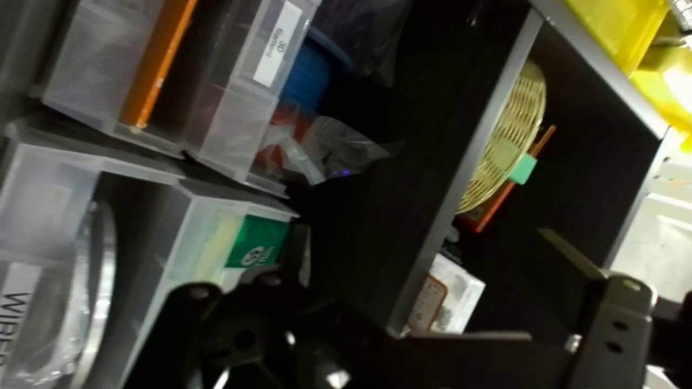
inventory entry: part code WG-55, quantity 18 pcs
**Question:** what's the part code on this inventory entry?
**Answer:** it's WG-55

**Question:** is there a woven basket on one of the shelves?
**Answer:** yes, there's a round woven basket on a dark shelf.

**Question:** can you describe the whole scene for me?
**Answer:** the view is tilted and shows dark shelves with grey edges, with clear plastic drawers on the left, some of them labelled. a woven basket, an orange stick-like item and a small white box sit on the shelves, and there are yellow bins at the top right. black gripper parts show along the bottom.

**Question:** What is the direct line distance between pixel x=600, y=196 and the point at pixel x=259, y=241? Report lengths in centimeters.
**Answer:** 53.1

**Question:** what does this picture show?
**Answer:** a tilted view of a dark shelving unit holding clear plastic drawers, a wicker basket and assorted odds and ends, with a black gripper in the foreground.

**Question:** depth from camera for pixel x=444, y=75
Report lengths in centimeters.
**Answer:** 46.1

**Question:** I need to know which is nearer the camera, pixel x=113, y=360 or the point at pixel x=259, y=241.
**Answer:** pixel x=113, y=360

